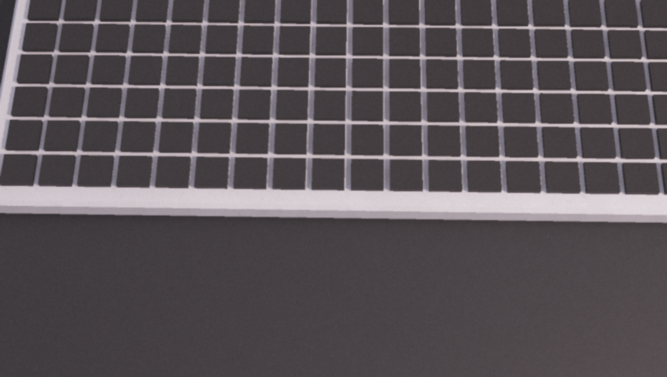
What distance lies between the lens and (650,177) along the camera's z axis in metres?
0.46

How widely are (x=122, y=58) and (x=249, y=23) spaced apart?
6.9 centimetres

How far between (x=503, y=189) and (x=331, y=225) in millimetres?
86

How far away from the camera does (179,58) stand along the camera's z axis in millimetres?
491

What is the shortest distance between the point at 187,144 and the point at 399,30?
0.12 meters

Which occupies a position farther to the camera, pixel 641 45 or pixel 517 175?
pixel 641 45

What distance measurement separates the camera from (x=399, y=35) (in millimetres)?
495

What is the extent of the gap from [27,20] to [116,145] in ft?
0.30

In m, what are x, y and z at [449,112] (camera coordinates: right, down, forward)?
(0.058, -0.038, 0.477)

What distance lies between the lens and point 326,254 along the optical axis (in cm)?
46.6

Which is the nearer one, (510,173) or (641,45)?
(510,173)

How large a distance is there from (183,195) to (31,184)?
7.5 cm

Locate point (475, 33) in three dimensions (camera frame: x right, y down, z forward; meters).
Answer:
(0.074, -0.081, 0.495)

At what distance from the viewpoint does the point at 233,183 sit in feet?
1.53

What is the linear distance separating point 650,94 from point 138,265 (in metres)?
0.27

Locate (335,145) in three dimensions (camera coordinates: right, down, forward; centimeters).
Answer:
(0.1, -2.1, 47.0)

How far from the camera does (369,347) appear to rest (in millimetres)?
448

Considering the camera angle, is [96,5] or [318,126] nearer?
[318,126]

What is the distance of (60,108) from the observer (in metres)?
0.48

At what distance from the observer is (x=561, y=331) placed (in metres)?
0.45

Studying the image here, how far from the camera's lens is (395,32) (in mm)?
496
